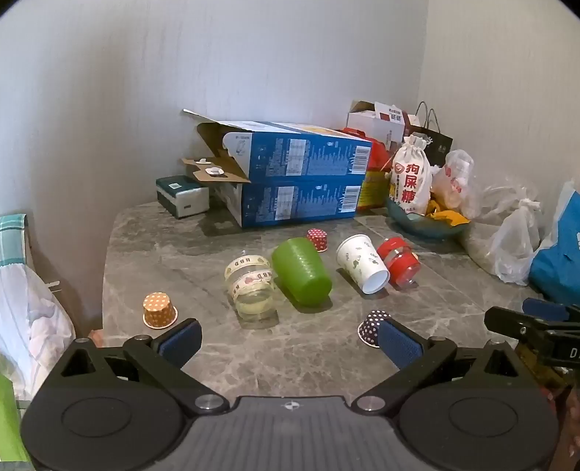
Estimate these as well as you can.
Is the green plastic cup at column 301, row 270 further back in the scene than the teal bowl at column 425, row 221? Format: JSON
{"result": false}
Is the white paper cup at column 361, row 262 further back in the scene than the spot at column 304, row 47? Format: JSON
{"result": false}
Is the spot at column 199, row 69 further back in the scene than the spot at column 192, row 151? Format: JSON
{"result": false}
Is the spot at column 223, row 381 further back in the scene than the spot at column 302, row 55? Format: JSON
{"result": false}
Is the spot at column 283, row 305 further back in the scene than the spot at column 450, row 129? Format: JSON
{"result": false}
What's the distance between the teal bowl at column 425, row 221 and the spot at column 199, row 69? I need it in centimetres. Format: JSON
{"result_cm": 66.8}
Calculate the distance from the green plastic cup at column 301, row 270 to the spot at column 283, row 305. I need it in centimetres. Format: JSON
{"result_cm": 5.8}
